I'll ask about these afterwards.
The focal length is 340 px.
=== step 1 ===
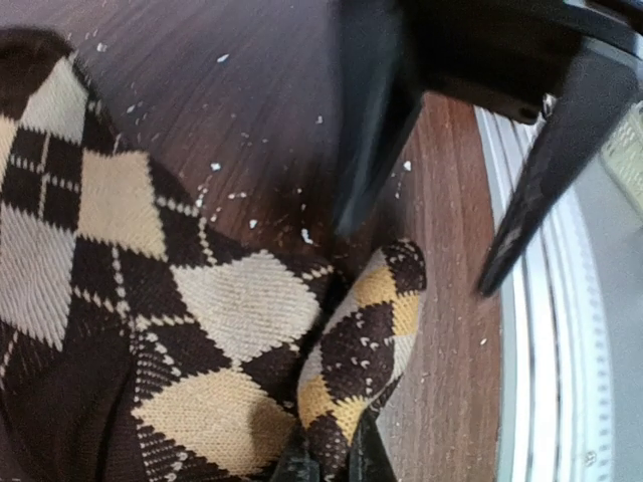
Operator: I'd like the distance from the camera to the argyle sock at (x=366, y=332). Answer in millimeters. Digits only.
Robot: 89
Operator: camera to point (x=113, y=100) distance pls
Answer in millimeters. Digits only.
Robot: 118
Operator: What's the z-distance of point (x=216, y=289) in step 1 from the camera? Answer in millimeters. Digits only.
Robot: 97
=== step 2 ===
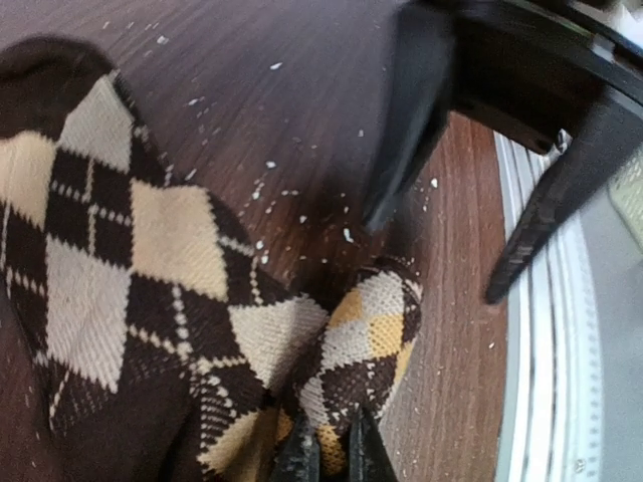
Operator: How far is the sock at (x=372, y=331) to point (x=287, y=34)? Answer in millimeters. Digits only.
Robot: 200
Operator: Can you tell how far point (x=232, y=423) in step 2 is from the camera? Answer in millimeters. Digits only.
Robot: 84
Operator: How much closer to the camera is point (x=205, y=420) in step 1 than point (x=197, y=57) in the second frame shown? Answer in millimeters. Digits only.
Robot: 71
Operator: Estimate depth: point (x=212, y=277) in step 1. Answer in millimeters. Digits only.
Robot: 98
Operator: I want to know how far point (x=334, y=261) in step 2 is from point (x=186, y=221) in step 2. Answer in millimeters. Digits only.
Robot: 62
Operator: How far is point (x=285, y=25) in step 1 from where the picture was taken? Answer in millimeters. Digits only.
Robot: 191
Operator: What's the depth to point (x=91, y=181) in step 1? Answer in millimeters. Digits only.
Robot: 92
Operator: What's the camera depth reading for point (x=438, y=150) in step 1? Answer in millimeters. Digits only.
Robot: 195
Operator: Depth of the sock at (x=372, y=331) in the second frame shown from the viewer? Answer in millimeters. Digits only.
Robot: 90
